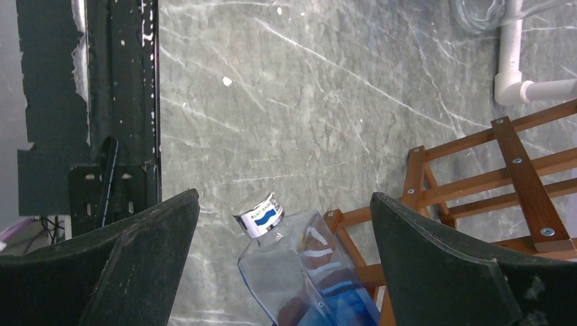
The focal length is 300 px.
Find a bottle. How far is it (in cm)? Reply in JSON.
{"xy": [301, 280], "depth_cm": 21.1}
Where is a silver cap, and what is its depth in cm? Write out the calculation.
Pixel: (259, 212)
Opposite edges: (241, 226), (276, 201)
Apparent size = √((276 - 241)² + (226 - 201)²) = 43 px
Physical size ≈ 3.1 cm
Depth = focal length × physical size / apparent size = 300 × 3.1 / 43 = 21.6 cm
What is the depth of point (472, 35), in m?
0.445
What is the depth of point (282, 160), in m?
0.371
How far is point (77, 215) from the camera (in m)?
0.300
